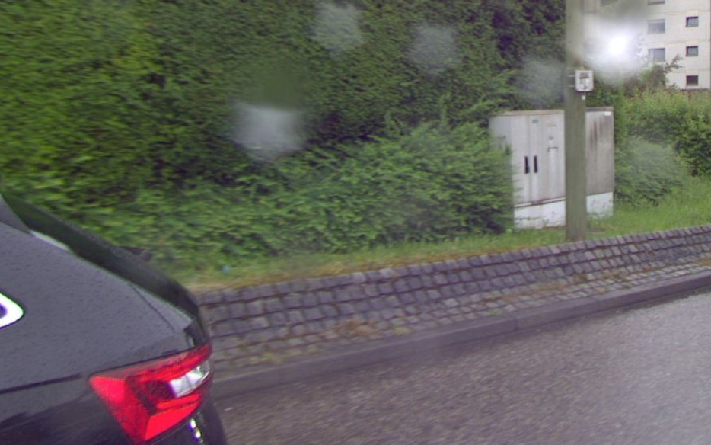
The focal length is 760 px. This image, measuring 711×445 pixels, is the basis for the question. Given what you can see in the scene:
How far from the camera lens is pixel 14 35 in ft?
18.0

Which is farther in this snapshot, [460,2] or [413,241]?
[460,2]

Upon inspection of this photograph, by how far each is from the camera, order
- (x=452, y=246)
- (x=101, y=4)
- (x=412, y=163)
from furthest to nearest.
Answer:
1. (x=412, y=163)
2. (x=452, y=246)
3. (x=101, y=4)

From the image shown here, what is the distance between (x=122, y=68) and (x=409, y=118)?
333cm

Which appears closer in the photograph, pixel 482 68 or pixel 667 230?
pixel 667 230

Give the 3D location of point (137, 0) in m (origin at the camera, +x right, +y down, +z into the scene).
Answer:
(-1.73, -1.72, 6.24)

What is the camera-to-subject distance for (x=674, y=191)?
10450mm

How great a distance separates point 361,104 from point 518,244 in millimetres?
2151

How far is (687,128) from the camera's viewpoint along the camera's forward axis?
1337 cm

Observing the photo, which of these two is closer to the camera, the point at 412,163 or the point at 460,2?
the point at 412,163

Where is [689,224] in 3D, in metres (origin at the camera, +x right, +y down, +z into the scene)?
(3.99, 0.05, 8.64)

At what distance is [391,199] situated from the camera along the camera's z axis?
724 centimetres

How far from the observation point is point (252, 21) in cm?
687

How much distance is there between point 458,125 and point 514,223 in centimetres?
122

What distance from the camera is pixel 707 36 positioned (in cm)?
6509

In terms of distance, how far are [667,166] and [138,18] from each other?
796 cm

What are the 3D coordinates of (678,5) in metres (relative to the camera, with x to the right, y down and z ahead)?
(30.60, -19.60, 66.70)

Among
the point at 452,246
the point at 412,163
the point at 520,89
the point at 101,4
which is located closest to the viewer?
the point at 101,4

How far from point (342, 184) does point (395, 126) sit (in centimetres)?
107

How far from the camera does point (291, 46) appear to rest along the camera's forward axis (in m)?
7.18

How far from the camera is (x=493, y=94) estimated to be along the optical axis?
360 inches

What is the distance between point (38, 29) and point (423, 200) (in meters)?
3.61

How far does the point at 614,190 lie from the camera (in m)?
9.87
